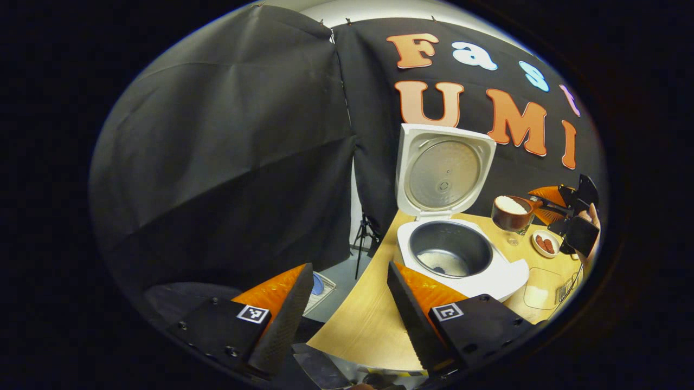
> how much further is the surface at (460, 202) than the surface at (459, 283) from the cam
about 18.5 centimeters
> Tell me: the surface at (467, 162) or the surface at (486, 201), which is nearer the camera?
the surface at (467, 162)
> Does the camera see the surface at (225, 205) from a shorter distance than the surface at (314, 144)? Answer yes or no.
yes
